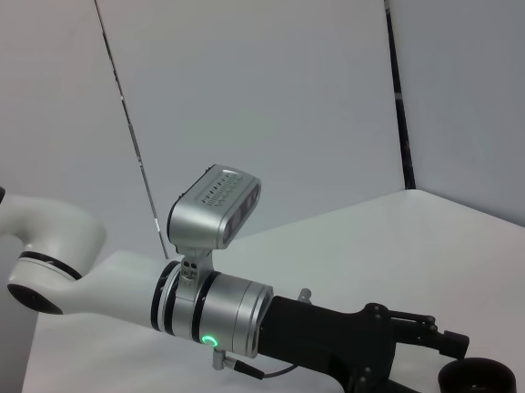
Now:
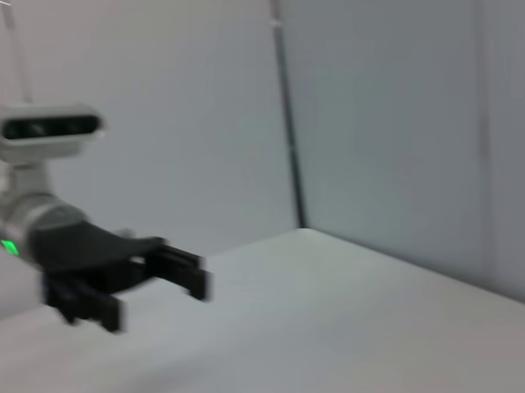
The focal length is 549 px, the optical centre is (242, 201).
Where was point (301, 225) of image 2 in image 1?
[408, 185]
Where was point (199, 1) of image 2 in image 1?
out of view
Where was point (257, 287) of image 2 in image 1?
[358, 258]
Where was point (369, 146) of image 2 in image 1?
[498, 94]
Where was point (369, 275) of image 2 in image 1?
[493, 247]
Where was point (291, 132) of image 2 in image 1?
[399, 79]
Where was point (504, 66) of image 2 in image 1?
out of view
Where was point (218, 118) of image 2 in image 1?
[315, 67]
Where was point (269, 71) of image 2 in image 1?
[375, 9]
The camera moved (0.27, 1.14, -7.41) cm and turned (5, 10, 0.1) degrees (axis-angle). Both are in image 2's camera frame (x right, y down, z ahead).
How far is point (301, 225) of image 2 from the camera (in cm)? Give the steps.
In image 1: (408, 185)
Lens distortion: small
With the camera's turn undone = (408, 185) rotated by (-5, -10, -0.1) degrees = (308, 233)
Disparity in y = 233 − 225 = 8 px, too small to triangulate
Depth ≈ 103.2 cm
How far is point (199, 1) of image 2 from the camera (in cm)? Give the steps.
In image 1: out of view, so can't triangulate
Depth ≈ 85.9 cm
